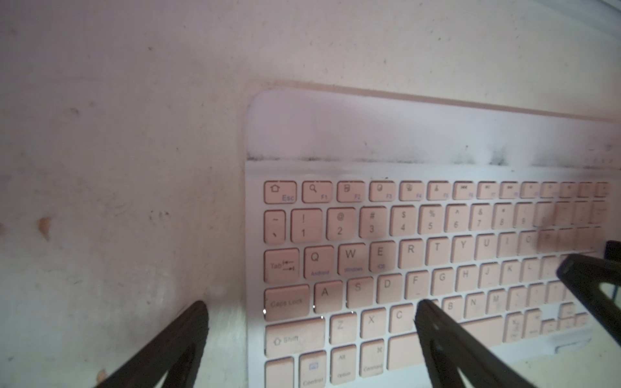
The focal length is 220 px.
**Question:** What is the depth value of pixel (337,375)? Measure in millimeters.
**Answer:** 118mm.

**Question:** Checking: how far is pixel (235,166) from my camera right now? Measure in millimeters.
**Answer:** 94mm.

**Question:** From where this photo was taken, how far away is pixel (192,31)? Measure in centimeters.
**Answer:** 8.4cm.

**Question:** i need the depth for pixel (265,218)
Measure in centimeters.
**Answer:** 9.9cm.

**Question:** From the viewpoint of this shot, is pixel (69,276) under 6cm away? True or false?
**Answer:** False.

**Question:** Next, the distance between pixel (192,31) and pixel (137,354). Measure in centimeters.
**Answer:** 10.6cm.

